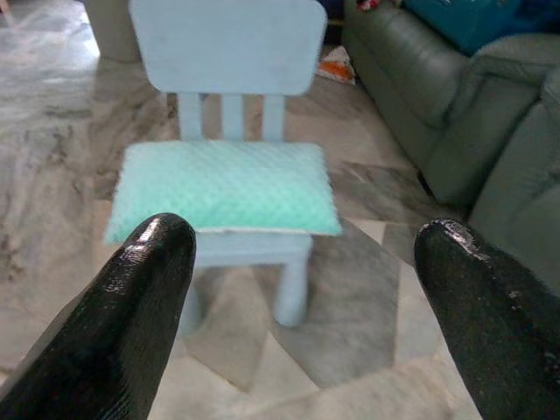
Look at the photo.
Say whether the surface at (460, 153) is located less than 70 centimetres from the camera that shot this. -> no
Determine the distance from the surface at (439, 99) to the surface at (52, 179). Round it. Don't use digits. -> one hundred eighteen centimetres
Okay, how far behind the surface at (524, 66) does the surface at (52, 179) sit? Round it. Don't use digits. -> twenty-seven centimetres
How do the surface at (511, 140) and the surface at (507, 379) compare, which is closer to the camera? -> the surface at (507, 379)
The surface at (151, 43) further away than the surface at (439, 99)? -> no
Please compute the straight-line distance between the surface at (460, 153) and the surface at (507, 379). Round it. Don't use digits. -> one hundred seven centimetres
